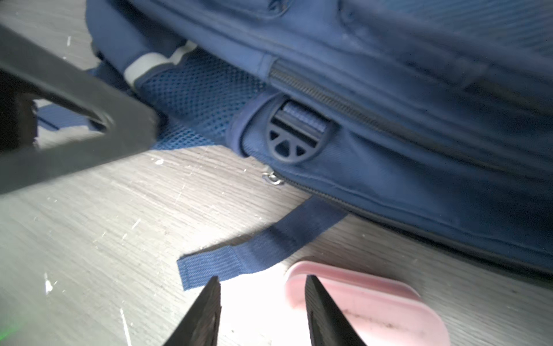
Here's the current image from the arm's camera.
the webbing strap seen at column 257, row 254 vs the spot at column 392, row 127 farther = webbing strap seen at column 257, row 254
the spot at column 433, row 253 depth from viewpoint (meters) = 0.121
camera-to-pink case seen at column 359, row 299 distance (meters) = 0.106
